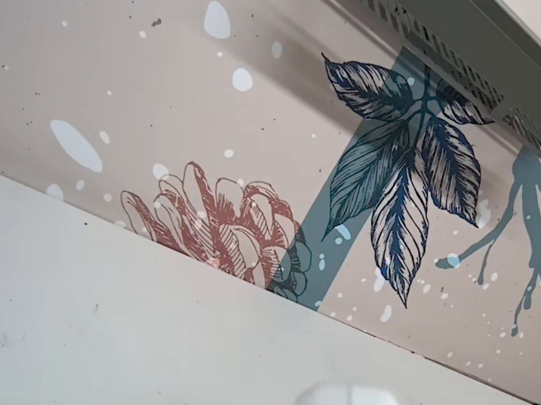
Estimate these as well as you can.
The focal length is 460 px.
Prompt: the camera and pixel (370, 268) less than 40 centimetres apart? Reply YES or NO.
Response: NO.

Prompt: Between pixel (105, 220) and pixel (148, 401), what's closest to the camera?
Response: Pixel (148, 401).

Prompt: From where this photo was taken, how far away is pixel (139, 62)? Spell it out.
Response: Fifty-five centimetres.

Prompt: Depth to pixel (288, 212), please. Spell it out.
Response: Sixty-three centimetres.

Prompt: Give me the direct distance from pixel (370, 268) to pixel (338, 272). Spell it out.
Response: Five centimetres.

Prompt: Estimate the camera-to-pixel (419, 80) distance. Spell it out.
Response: Fifty-nine centimetres.

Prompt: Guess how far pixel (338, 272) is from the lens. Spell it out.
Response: Sixty-eight centimetres.

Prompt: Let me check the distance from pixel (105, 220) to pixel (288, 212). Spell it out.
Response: Twenty-three centimetres.

